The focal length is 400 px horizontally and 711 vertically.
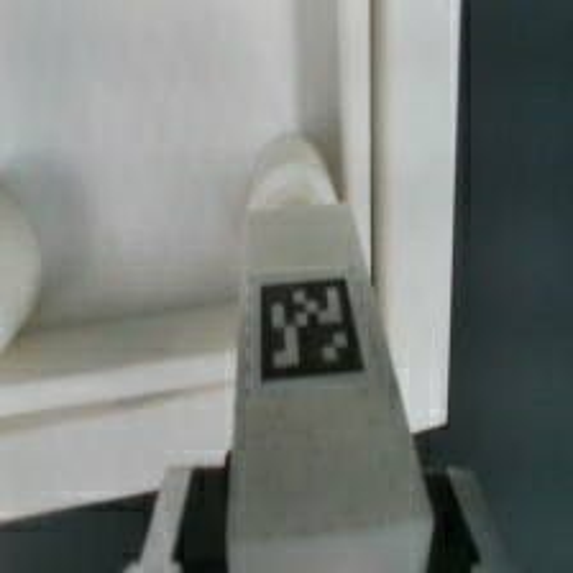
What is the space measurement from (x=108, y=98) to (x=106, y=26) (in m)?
0.01

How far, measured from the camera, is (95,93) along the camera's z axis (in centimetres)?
14.4

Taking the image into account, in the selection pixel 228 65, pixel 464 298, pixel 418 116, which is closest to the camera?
pixel 418 116

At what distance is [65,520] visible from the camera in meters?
0.18

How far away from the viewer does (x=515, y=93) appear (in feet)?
0.49

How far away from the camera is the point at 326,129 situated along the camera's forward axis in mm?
147

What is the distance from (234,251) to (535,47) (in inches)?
4.67

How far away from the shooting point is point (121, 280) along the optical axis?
0.16 m

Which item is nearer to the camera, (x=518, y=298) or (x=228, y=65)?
(x=228, y=65)

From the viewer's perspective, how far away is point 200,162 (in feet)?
0.49

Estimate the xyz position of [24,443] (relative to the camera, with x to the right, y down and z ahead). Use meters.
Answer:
(-0.097, 0.033, 0.147)

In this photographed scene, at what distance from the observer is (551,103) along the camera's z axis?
0.15 m

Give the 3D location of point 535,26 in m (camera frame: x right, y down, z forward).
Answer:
(0.088, -0.051, 0.145)

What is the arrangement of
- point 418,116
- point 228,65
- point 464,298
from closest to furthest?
1. point 418,116
2. point 228,65
3. point 464,298

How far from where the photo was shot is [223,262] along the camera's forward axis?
0.16 metres

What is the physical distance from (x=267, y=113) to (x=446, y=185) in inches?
2.47

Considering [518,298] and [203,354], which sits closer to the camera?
[203,354]

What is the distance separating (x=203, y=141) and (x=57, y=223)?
0.193ft

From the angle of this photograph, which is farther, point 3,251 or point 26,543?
point 26,543

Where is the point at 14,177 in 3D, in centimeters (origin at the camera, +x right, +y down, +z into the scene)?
(-10.2, -2.2, 14.9)

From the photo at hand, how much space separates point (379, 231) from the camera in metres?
0.13

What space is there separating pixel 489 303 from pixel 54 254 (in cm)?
17.3

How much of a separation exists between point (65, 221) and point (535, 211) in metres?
0.18
